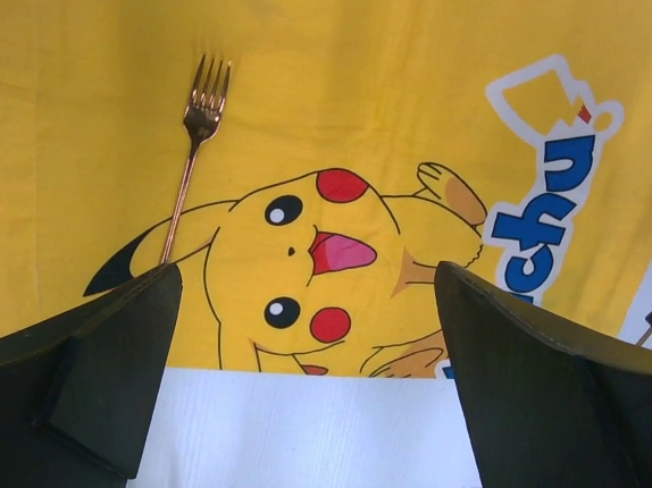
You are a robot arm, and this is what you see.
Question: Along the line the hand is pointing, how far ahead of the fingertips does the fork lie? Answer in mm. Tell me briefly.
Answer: The gripper's remaining advance to be level with the fork is 165mm.

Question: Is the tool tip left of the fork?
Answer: no

